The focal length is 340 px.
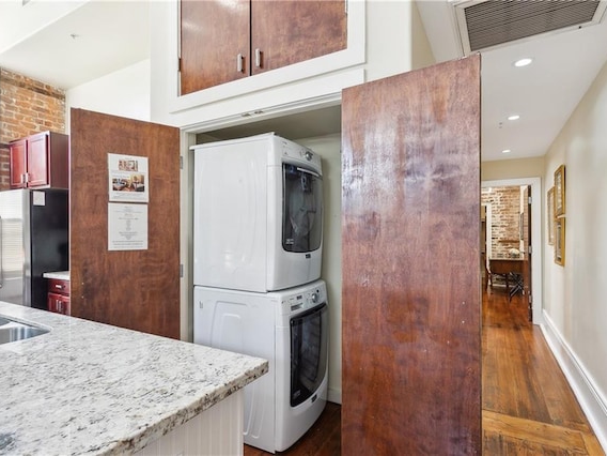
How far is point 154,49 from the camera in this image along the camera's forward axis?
243 cm

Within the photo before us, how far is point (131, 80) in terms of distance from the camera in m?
3.64

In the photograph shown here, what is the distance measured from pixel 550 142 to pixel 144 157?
4813mm

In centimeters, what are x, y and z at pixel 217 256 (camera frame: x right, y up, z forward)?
(-55, -18, 219)

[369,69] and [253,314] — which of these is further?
[253,314]

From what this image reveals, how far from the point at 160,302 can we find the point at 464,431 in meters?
1.81

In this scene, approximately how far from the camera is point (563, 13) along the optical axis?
1.80m

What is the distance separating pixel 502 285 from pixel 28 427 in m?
9.15

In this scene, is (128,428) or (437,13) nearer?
(128,428)

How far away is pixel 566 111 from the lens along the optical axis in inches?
132

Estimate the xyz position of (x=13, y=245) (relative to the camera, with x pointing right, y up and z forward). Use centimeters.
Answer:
(-272, -16, 321)

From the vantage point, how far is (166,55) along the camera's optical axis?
2373mm

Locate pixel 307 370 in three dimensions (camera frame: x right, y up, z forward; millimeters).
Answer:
(25, -923, 2209)

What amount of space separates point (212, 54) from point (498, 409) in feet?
10.5

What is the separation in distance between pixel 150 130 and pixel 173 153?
0.64ft

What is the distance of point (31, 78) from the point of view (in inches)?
156

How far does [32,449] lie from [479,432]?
4.61 ft

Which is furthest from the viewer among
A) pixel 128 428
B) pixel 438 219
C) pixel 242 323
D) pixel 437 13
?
pixel 242 323

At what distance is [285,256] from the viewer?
81.7 inches

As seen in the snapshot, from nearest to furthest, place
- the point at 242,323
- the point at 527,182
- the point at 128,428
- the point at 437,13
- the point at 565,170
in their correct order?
the point at 128,428
the point at 437,13
the point at 242,323
the point at 565,170
the point at 527,182

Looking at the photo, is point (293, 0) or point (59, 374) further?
point (293, 0)

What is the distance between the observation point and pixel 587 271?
273 cm

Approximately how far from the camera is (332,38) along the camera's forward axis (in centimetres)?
174
